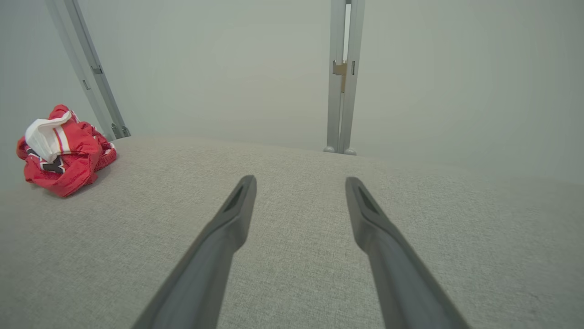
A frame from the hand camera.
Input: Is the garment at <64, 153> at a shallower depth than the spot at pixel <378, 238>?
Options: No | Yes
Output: No
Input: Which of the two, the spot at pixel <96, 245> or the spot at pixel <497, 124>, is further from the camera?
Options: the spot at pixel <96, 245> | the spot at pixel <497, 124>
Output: the spot at pixel <497, 124>
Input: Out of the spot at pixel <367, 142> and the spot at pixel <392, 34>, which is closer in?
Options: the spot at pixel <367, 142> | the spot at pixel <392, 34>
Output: the spot at pixel <392, 34>
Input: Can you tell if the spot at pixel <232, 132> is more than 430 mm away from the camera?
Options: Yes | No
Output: Yes
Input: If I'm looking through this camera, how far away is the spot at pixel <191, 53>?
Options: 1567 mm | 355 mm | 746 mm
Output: 746 mm
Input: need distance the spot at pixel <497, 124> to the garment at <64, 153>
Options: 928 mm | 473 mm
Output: 928 mm
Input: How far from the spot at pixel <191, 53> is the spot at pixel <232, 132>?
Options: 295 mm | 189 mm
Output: 295 mm
